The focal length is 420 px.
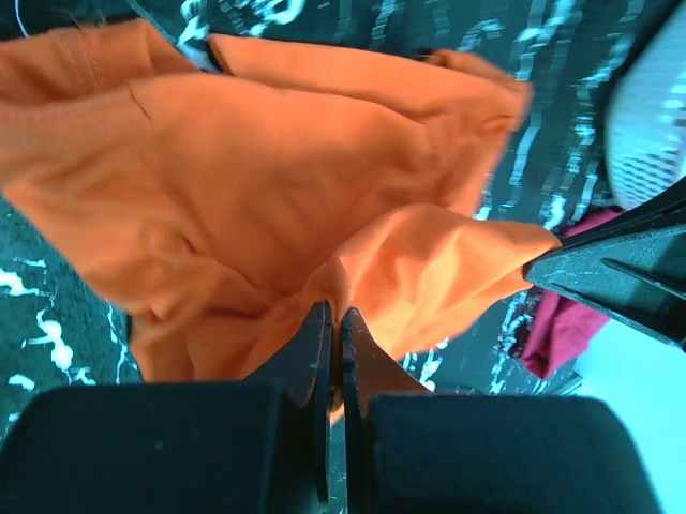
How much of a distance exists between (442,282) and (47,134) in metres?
0.166

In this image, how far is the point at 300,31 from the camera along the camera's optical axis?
19.5cm

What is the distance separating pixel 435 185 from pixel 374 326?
0.121 m

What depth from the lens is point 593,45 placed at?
332 mm

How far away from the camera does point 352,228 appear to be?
23.2 centimetres

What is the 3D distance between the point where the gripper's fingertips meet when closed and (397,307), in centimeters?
3.6

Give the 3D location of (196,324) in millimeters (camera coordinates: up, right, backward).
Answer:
(-32, -73, -205)

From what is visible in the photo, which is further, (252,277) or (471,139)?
(471,139)

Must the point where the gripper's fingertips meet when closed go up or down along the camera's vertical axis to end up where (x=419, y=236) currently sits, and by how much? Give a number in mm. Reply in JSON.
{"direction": "up", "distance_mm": 30}

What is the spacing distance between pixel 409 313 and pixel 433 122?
0.122m

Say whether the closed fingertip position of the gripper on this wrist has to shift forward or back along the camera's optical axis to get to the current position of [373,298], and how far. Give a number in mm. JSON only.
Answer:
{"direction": "forward", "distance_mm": 24}

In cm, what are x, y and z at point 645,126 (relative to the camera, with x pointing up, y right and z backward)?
(11.6, 26.0, -35.7)

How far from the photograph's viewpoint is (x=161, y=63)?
162 millimetres

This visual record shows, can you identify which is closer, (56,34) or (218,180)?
(56,34)

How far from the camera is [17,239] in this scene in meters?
0.168

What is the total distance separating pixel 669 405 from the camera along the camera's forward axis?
2.244 ft

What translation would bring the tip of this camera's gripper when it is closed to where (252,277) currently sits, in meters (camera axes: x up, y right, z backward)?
(0.011, -0.046, -0.068)

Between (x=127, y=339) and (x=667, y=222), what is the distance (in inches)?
10.58

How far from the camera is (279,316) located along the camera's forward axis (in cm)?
20.9

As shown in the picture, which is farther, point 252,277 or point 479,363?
point 479,363

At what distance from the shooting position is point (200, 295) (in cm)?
20.3

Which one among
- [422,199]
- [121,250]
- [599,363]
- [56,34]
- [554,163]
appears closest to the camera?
[56,34]

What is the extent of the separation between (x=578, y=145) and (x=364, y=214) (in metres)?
0.271

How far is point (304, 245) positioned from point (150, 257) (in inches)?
3.01

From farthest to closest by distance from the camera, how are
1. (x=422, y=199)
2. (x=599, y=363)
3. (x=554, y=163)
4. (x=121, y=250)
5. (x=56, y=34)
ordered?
1. (x=599, y=363)
2. (x=554, y=163)
3. (x=422, y=199)
4. (x=121, y=250)
5. (x=56, y=34)

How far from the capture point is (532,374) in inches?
23.75

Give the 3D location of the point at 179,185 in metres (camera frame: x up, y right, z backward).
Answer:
(0.034, -0.074, -0.187)
